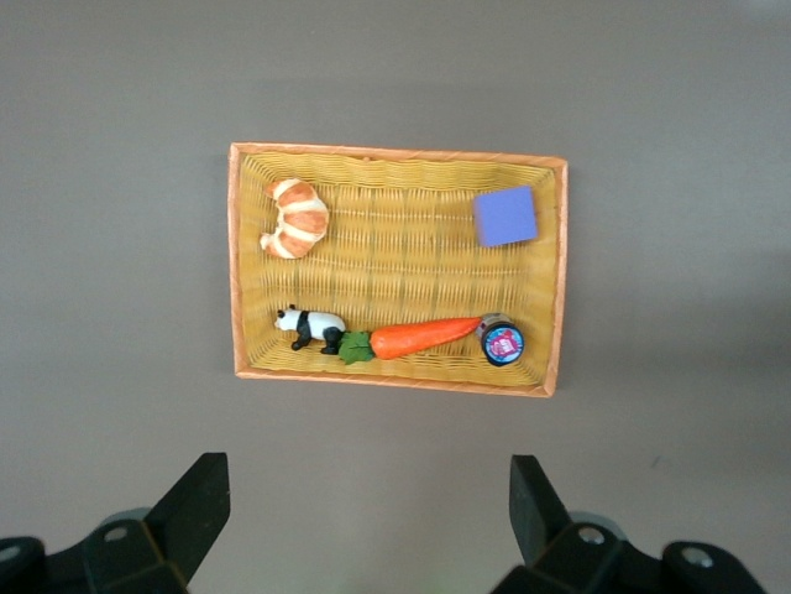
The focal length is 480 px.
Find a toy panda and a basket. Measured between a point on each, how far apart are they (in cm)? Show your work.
Toy panda: at (312, 324), depth ~ 61.3 cm
Basket: at (399, 259), depth ~ 62.5 cm
Difference across the image ~ 14.1 cm
Depth difference = 62.5 - 61.3 = 1.2 cm
Distance = sqrt(difference across the image**2 + depth difference**2) = sqrt(14.1**2 + 1.2**2) = 14.2 cm
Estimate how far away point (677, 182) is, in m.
0.602
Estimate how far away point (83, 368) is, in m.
0.664
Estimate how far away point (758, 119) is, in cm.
58.9
